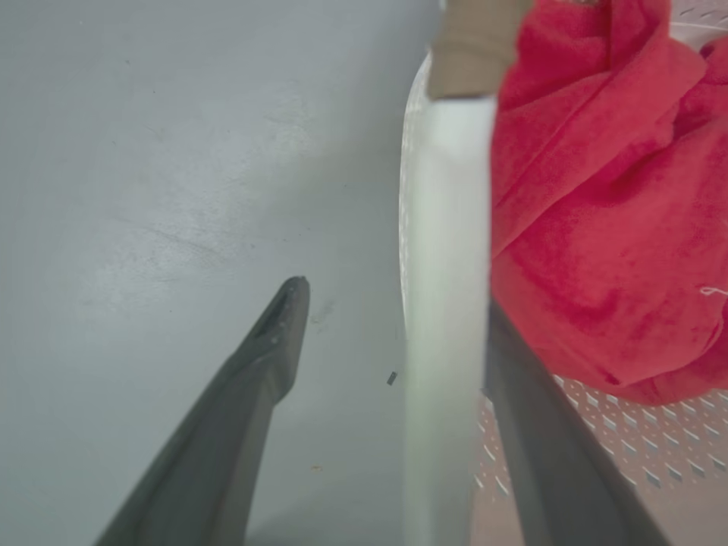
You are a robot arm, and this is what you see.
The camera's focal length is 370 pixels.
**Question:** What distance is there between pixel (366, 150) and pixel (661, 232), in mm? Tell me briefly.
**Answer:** About 152 mm apart.

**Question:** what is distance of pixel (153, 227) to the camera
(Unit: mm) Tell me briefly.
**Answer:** 238 mm, roughly.

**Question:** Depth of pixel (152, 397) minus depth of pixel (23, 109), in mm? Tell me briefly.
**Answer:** The gap is 69 mm.

